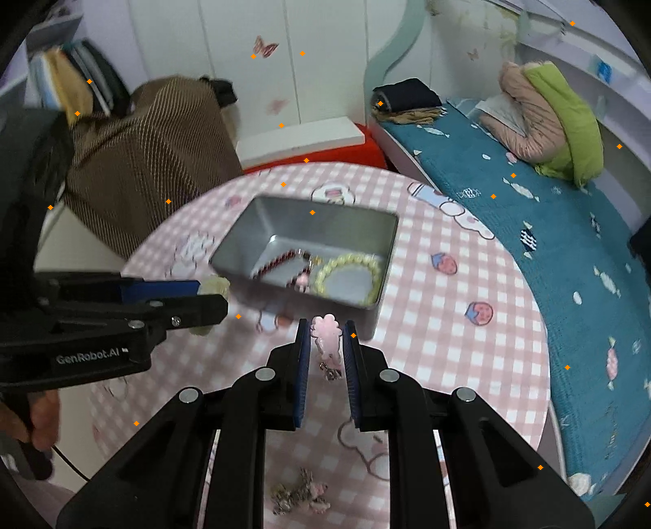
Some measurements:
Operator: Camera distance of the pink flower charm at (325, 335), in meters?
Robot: 0.118 metres.
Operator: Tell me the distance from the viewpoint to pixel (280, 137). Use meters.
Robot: 1.142 metres.
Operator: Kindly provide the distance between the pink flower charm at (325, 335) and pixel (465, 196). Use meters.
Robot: 0.784 metres.
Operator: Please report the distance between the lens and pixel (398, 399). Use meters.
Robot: 0.067 metres.
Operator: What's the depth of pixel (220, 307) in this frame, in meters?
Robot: 0.137 metres.
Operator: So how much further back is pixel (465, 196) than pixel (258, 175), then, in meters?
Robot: 0.322 metres.
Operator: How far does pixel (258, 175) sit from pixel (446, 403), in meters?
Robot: 0.396 metres.
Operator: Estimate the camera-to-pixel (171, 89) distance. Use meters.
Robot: 0.560 metres.
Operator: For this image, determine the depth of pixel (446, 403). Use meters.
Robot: 0.069 metres.
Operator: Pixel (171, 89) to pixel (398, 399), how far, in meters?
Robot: 0.954 metres.
